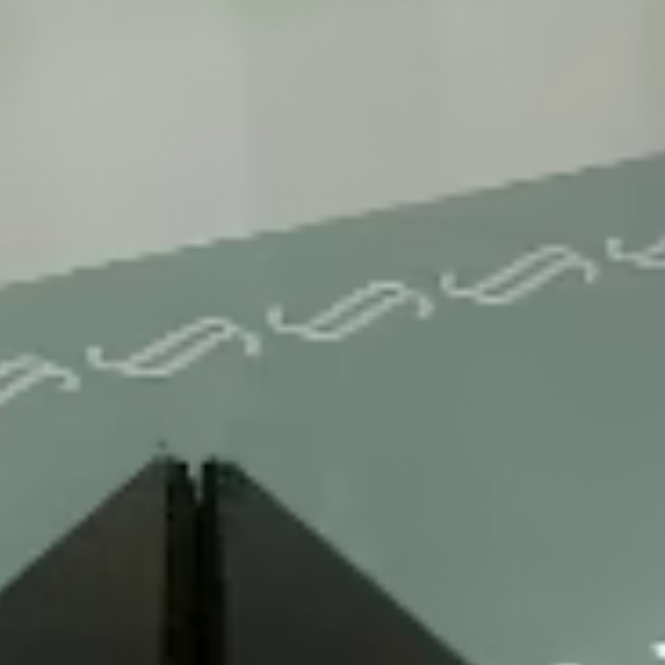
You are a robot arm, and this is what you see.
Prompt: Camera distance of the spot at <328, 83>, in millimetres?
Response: Maybe 322 millimetres.

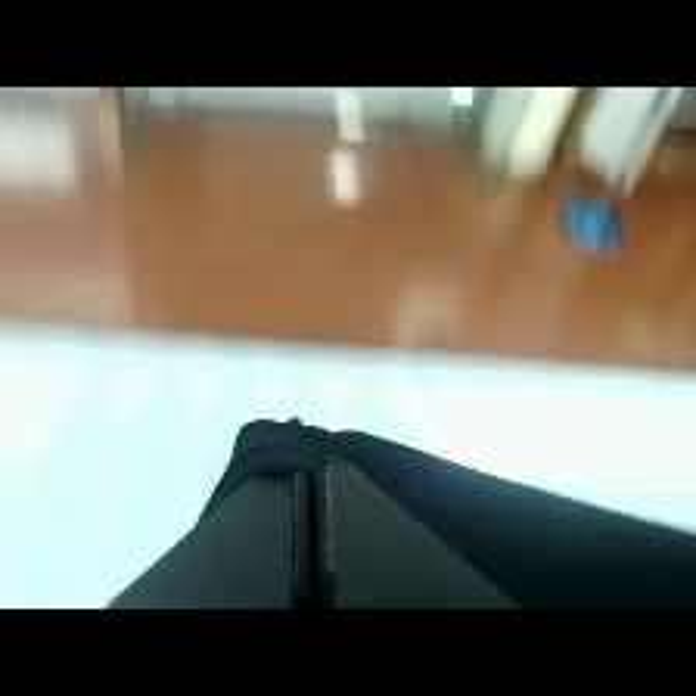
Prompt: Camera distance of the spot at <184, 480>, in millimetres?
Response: Maybe 740 millimetres.

